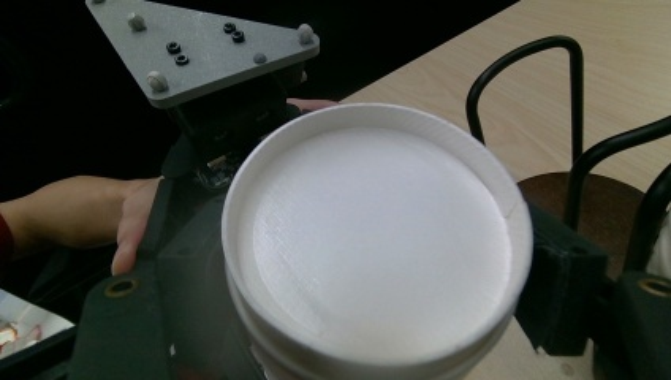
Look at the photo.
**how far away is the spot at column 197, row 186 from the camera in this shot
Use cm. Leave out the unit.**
15.3

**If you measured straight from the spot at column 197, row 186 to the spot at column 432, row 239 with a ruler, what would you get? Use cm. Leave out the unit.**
11.5

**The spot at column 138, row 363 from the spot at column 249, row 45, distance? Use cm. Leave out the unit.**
11.0

